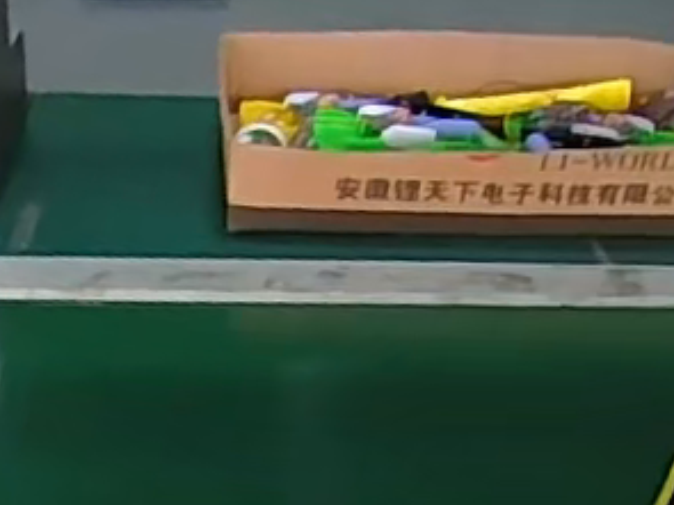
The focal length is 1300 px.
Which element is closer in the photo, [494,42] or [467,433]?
[467,433]

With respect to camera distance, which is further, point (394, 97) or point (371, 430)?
point (394, 97)

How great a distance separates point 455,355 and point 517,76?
291mm

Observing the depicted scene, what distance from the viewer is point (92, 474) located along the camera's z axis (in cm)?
96.9

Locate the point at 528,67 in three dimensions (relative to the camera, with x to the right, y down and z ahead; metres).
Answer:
(0.160, -0.155, 1.082)

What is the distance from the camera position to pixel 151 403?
96.9 centimetres

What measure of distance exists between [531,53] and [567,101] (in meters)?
0.072

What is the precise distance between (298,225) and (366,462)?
0.570 feet

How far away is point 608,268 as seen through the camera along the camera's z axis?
0.912m

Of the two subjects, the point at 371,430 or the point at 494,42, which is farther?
the point at 494,42

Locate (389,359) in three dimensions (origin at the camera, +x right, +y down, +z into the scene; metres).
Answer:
(0.037, 0.076, 0.912)

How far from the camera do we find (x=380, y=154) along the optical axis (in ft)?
3.013

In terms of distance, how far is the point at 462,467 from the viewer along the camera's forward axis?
34.81 inches

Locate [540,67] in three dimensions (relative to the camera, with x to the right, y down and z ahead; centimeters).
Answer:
(17.0, -15.5, 108.3)

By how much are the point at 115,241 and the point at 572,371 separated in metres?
0.326

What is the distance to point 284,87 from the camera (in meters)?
1.056

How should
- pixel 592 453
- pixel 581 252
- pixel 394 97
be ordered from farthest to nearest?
pixel 394 97
pixel 581 252
pixel 592 453

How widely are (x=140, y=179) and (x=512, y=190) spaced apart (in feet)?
0.893

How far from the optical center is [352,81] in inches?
41.92

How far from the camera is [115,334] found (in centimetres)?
97.6

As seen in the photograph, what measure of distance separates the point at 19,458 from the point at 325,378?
24.3cm

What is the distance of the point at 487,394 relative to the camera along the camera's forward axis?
34.60 inches

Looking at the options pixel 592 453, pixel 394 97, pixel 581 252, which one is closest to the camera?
pixel 592 453
